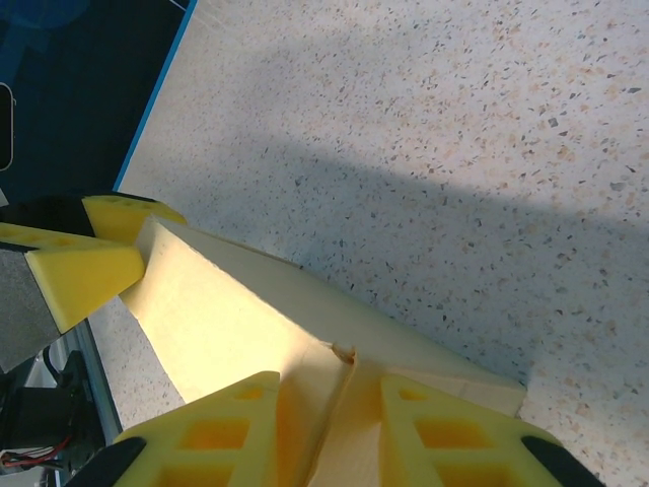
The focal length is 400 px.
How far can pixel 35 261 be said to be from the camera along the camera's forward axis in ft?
0.479

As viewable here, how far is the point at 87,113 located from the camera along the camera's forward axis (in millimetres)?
647

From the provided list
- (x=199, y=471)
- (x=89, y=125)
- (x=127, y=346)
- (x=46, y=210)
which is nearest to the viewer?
(x=199, y=471)

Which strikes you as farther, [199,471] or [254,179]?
[254,179]

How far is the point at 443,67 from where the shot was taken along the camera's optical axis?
22.1 centimetres

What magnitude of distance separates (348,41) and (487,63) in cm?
12.8

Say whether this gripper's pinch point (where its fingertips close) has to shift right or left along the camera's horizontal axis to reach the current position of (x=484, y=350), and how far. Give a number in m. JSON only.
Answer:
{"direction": "right", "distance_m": 0.064}

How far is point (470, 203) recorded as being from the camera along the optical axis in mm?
187

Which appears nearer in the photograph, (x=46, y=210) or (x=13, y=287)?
(x=13, y=287)

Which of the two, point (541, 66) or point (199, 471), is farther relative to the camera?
point (541, 66)

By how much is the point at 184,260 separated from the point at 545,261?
140 millimetres

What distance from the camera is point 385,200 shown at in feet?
0.737

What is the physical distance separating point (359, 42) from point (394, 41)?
3.7 cm

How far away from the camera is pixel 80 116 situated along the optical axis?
643 millimetres

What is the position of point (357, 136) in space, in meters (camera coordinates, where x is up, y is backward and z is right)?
(0.072, -0.257, 0.020)

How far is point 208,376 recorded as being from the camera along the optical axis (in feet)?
0.391

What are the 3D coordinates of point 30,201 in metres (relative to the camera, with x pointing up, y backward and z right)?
(0.025, -0.210, -0.158)

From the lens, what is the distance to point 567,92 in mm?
168

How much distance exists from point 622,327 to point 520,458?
104 millimetres

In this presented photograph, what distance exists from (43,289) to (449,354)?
0.520ft

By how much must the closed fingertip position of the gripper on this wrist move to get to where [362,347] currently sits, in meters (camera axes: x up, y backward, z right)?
(0.011, -0.002, 0.007)

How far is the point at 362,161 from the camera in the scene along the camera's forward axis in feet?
0.808

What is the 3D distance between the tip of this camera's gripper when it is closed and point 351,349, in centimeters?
1.4

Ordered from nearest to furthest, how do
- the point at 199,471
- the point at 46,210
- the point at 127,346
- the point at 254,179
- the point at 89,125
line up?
the point at 199,471, the point at 46,210, the point at 254,179, the point at 127,346, the point at 89,125

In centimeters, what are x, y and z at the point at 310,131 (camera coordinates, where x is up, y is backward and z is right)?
(8.6, -29.5, -1.1)

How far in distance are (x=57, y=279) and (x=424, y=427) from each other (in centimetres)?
14.6

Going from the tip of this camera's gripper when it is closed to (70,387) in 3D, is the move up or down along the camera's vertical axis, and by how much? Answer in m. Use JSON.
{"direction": "down", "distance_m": 0.133}
